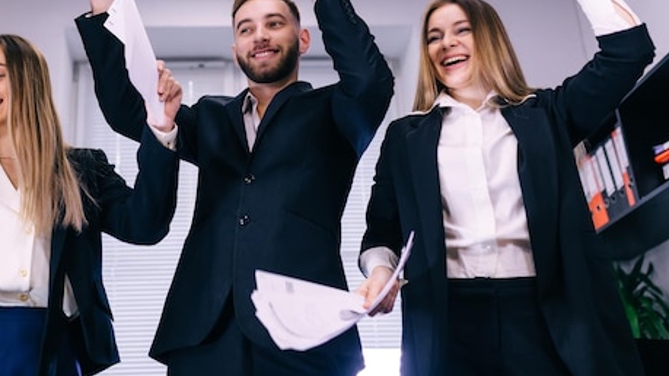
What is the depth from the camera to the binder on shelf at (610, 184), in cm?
291.2
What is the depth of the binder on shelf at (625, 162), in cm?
274.8
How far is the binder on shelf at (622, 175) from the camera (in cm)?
281.4
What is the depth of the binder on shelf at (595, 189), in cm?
301.8
